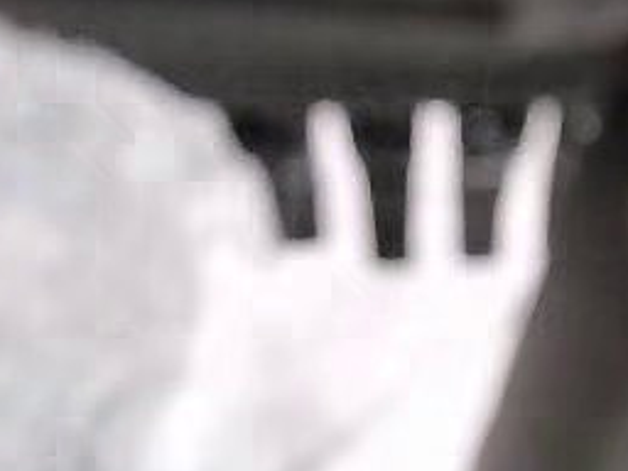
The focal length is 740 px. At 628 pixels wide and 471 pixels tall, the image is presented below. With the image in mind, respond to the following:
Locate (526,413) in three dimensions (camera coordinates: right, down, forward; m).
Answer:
(0.020, 0.017, 0.068)

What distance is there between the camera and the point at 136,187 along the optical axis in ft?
2.146

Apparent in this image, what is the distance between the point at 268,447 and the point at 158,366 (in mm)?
105

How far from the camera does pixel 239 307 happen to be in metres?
0.614

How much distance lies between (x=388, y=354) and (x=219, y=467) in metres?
0.159

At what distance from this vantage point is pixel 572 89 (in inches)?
2.47

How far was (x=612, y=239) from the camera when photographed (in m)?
0.059

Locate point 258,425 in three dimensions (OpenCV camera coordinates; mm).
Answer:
(-42, 146, 572)

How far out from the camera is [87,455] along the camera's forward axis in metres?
0.558

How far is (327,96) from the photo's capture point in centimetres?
7.4

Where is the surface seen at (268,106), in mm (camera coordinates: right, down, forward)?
(-4, -13, 81)

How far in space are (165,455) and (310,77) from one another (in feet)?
1.744

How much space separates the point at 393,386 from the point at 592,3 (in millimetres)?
563

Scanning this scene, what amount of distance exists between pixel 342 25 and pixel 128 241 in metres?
0.593

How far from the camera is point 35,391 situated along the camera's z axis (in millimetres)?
580

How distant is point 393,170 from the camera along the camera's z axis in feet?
0.483

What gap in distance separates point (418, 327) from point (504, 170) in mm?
487

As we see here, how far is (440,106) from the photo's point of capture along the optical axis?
7.2 centimetres
